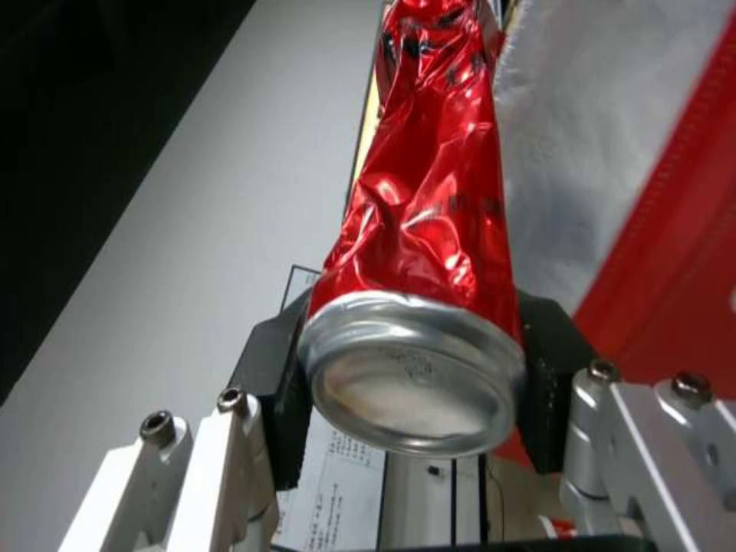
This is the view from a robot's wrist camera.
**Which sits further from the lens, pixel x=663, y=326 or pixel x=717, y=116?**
Pixel x=663, y=326

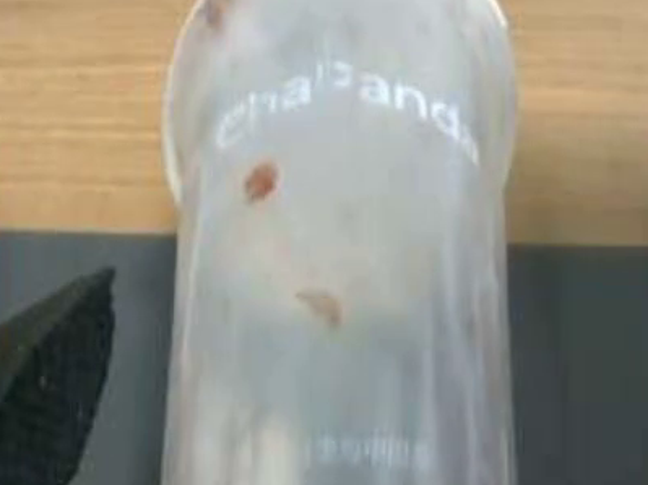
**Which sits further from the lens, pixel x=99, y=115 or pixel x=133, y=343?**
Pixel x=99, y=115

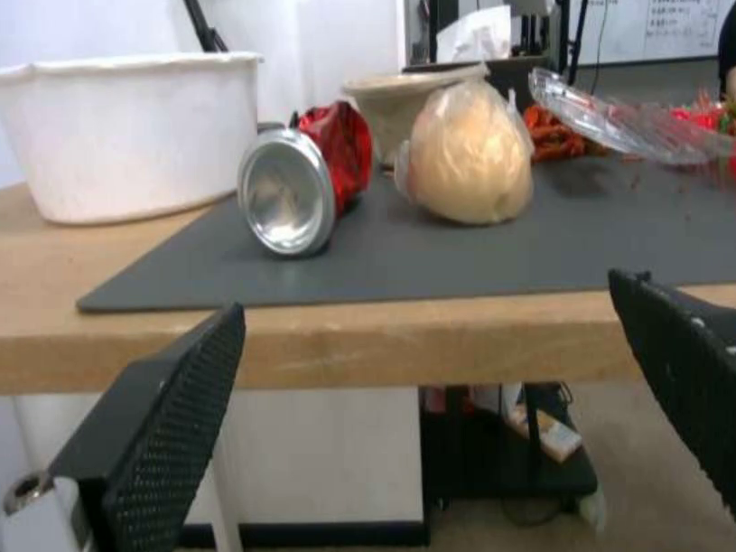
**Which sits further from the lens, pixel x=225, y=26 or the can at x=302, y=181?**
Pixel x=225, y=26

